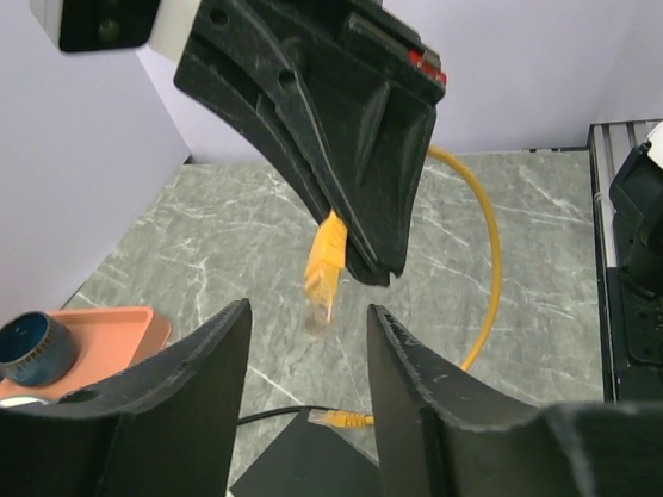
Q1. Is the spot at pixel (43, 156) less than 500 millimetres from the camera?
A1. No

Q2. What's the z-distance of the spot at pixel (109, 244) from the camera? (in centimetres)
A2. 77

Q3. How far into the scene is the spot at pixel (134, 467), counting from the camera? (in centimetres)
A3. 6

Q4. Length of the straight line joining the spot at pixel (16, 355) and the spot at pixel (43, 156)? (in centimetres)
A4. 28

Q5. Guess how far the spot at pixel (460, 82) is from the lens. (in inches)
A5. 27

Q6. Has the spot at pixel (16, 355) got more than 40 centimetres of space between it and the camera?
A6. Yes

